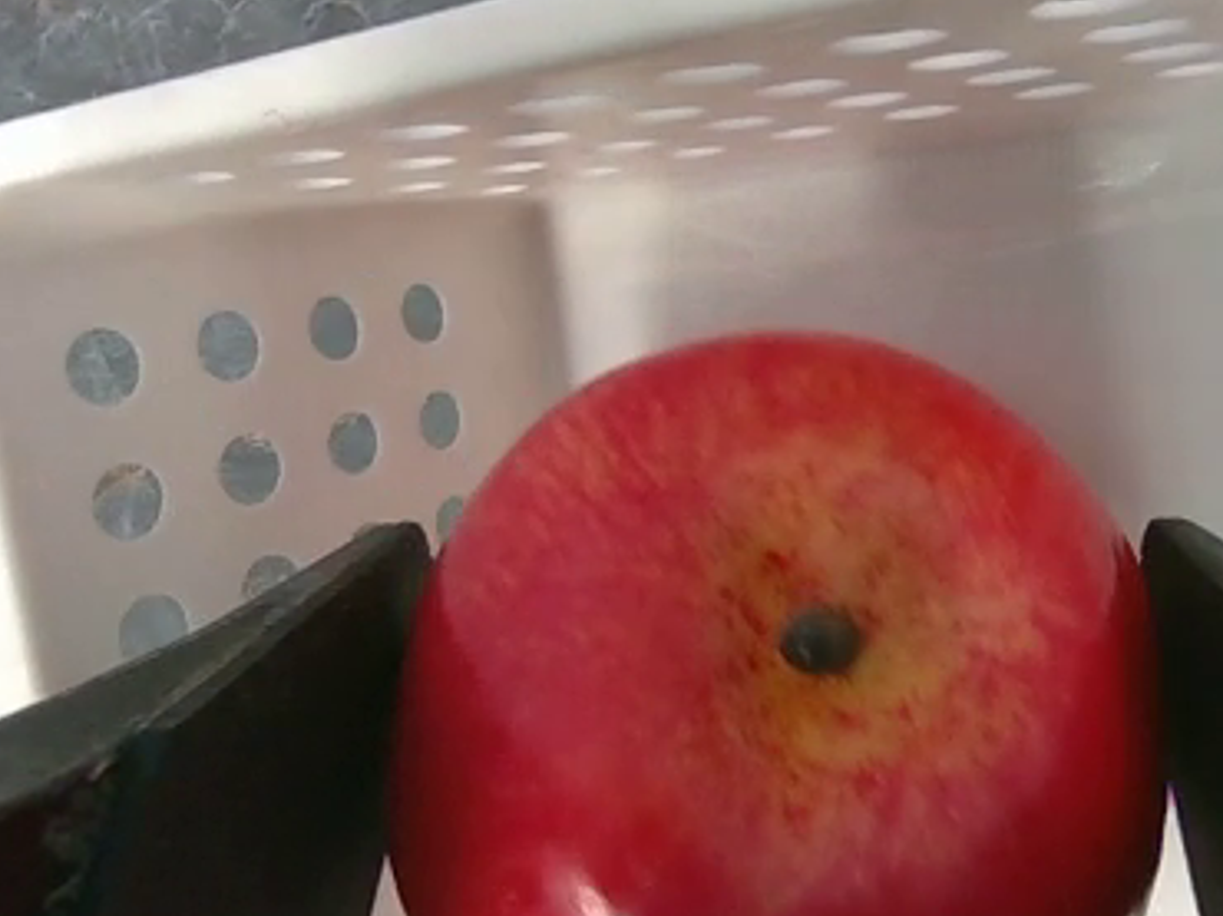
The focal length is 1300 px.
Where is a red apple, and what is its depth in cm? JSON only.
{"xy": [781, 914], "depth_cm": 9.6}
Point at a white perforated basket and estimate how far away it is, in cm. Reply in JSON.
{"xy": [1046, 21], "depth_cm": 9.2}
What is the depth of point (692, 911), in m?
0.096
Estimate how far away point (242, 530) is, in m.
0.150
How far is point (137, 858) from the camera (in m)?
0.082
